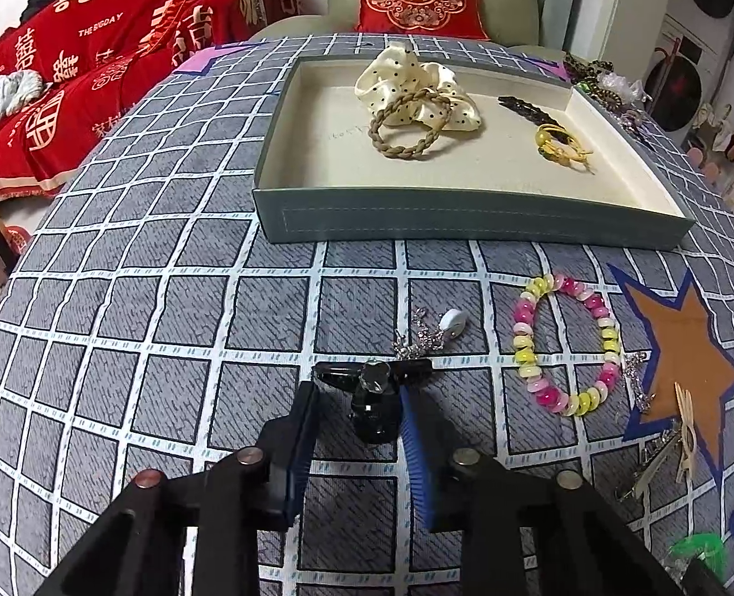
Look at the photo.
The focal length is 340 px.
| the surface at (308, 35) depth | 0.428 meters |
| farther-by the surface at (361, 158) vs the surface at (460, 317) | 0.067 meters |
| the surface at (512, 149) or the surface at (222, 408) nearer camera | the surface at (222, 408) |
| the surface at (175, 55) distance from viewpoint | 0.666 meters |
| viewer distance to the surface at (409, 182) | 0.196 meters |
